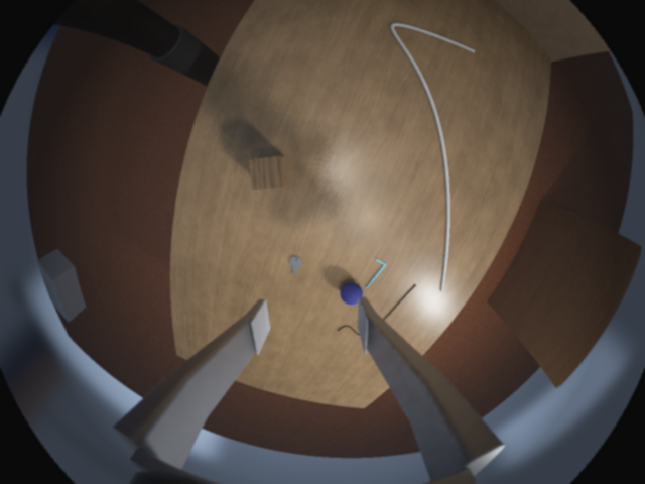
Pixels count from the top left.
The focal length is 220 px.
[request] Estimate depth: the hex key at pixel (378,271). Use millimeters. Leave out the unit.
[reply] 394
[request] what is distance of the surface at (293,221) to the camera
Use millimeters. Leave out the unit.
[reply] 362
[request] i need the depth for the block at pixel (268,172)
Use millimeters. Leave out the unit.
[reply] 280
